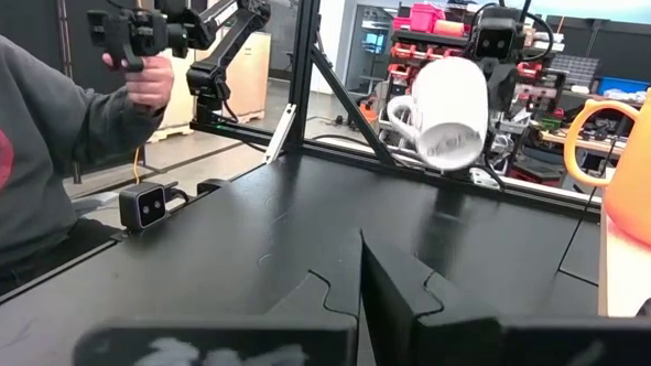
1. The point at x=380, y=322 is how far from the camera? A rough figure will do. Reply in plain English.
0.08 m from the camera.
2. The point at x=317, y=210 is how far from the camera? A rough figure will do. Reply in plain English.
0.54 m from the camera.
3. The point at x=284, y=61 is how far from the camera? A rough figure will do. Reply in plain English.
3.75 m from the camera.
4. The point at x=68, y=305 is how far from the camera? A rough figure will do. Reply in plain English.
0.30 m from the camera.
5. The point at x=433, y=190 is how far from the camera? A rough figure will do. Reply in plain English.
0.68 m from the camera.
6. The point at x=279, y=243 is how far from the camera? A rough figure will do. Reply in plain English.
0.44 m from the camera.
7. Is the point at x=415, y=39 at less than 1 m from the camera? Yes or no?
No
8. Find the real distance, not the image one, between the point at x=433, y=190 and the point at x=68, y=305. A rough figure will do. Reply in plain English.
It comes to 0.57 m.
